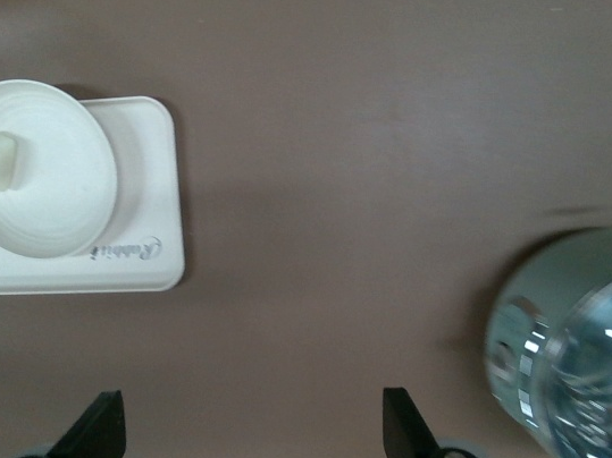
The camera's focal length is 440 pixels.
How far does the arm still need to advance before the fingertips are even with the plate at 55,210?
36.4 centimeters

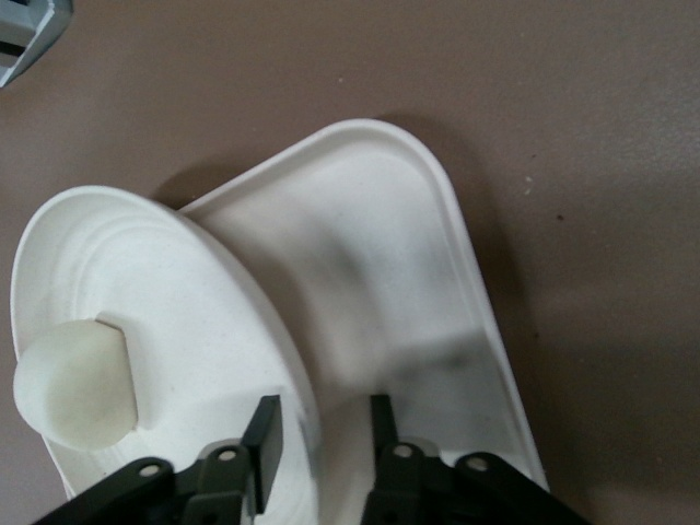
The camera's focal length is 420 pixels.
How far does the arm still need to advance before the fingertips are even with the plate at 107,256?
4.6 centimeters

